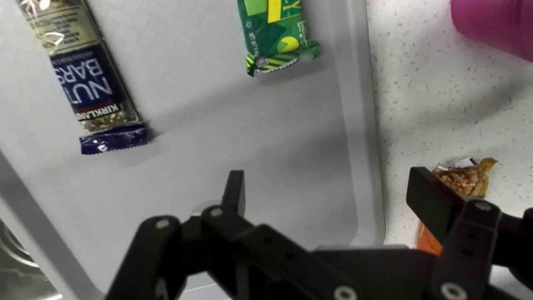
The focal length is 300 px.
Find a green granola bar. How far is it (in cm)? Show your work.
Position in the image: (275, 26)
Edge pixels: (244, 38), (306, 29)
Size in pixels = sqrt((306 - 244)^2 + (38 - 29)^2) = 63 px
Actual size: about 3.9 cm
Distance from the camera = focal length * actual size / size in pixels = 300 * 3.9 / 63 = 18.6 cm
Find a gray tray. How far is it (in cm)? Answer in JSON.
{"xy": [282, 125], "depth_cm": 24.2}
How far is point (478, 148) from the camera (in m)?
0.266
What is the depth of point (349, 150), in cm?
25.5
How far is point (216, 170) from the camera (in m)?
0.255
